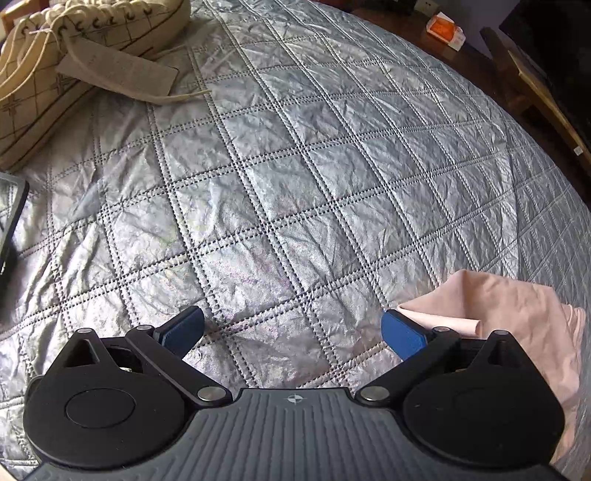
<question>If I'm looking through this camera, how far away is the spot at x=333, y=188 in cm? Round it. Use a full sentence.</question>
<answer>In this image, the depth of the spot at x=333, y=188 is roughly 17 centimetres.</answer>
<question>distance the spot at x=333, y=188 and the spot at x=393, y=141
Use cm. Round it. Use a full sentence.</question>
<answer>The estimated distance from the spot at x=393, y=141 to the spot at x=333, y=188 is 8 centimetres.</answer>
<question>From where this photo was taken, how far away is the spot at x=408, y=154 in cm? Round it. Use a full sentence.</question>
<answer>The spot at x=408, y=154 lies at roughly 20 centimetres from the camera.</answer>
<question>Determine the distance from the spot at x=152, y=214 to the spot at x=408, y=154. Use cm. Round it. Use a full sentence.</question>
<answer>The actual distance between the spot at x=152, y=214 and the spot at x=408, y=154 is close to 20 centimetres.</answer>
